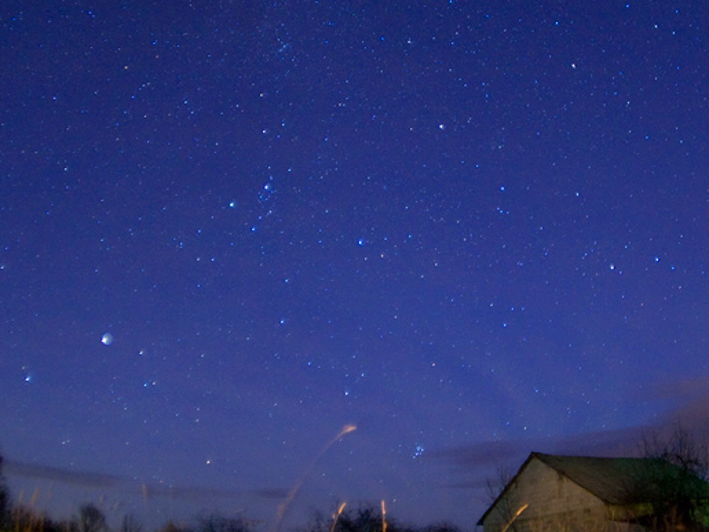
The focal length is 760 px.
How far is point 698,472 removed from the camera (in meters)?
30.6

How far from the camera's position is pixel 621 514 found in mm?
35924

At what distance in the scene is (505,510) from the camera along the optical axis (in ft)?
142

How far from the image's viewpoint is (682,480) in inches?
1199

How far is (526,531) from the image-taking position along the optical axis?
135ft

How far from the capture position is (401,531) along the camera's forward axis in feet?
86.3

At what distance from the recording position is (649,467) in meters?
32.2

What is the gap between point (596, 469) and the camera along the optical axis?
42804 mm

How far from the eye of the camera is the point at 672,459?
103 ft
